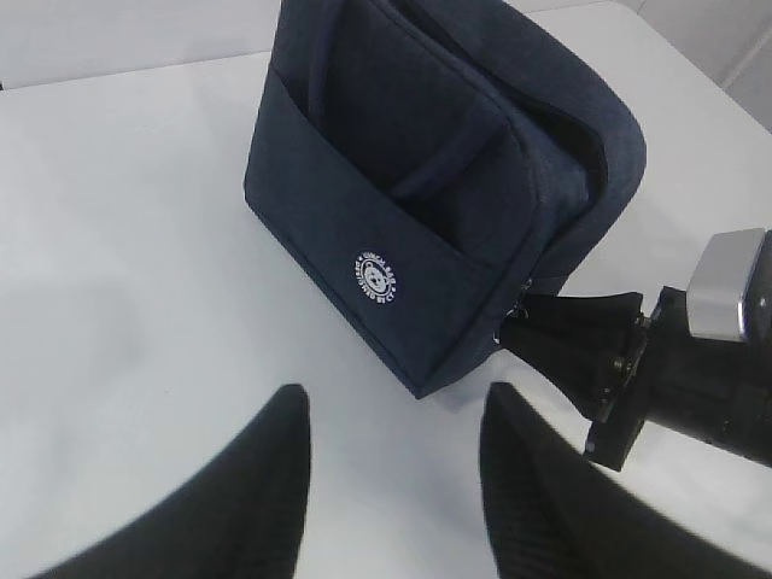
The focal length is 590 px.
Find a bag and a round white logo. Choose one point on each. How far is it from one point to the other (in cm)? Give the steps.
Bag: at (443, 162), depth: about 29.4 cm
Round white logo: at (376, 278), depth: about 36.0 cm
Gap across the image: about 6.8 cm
Depth gap = 36.0 - 29.4 = 6.6 cm
Total distance = sqrt(gap across the image^2 + depth gap^2) = sqrt(6.8^2 + 6.6^2) = 9.5 cm
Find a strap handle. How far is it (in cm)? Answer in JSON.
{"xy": [419, 186], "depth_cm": 30.9}
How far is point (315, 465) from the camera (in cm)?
35.8
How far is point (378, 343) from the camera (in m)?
0.390
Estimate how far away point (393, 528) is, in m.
0.349
